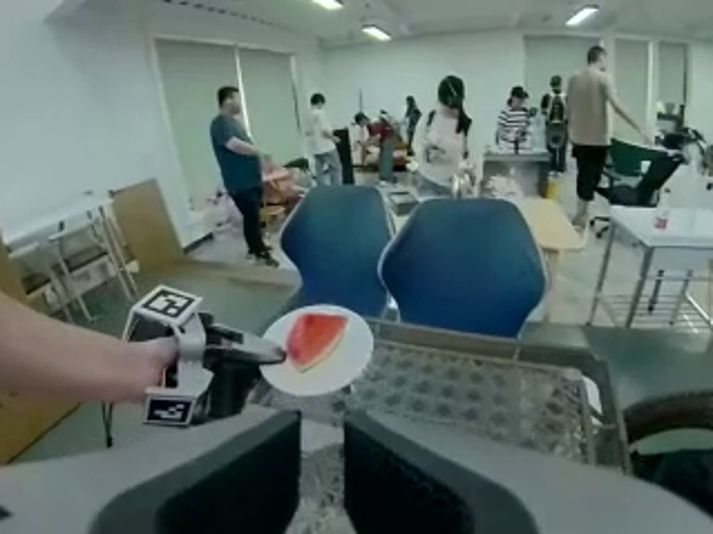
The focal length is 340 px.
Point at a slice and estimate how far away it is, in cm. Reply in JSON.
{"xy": [314, 338], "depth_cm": 42.6}
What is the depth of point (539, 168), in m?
3.24
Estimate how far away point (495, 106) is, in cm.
513.3
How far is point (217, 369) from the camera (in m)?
0.39
